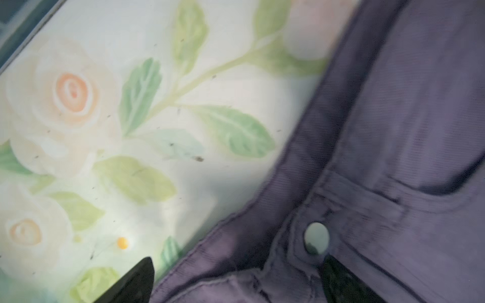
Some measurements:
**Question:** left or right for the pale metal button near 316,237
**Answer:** Looks like right.

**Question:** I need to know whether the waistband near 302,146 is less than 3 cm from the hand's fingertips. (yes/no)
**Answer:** No

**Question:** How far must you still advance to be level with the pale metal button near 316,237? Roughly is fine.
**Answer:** 0.01 m more.

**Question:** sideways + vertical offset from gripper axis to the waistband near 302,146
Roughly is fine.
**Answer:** It's 0.04 m to the right and 0.05 m up.

